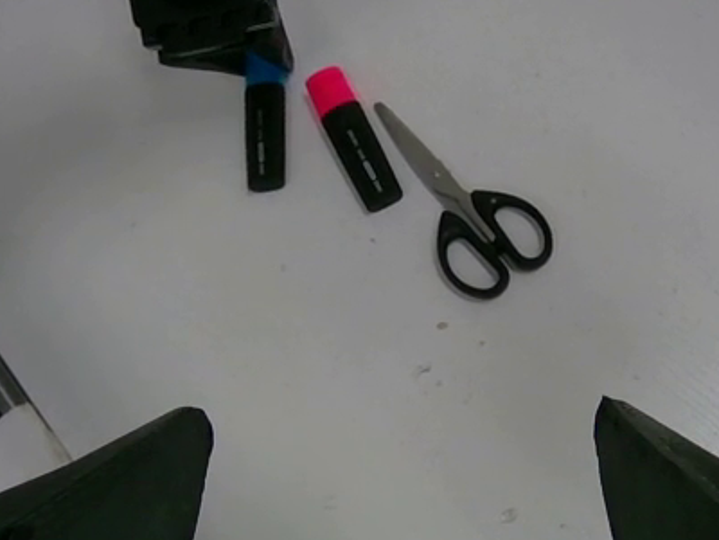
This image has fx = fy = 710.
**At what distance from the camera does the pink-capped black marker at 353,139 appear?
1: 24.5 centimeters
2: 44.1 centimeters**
2

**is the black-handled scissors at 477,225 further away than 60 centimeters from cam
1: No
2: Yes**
1

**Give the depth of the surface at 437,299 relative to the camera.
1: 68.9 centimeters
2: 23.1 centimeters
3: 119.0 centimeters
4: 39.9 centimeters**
4

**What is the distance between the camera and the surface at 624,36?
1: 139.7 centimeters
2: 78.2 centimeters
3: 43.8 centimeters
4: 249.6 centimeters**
3

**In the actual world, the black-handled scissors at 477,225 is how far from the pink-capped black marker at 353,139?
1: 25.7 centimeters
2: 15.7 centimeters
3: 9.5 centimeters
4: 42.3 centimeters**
3

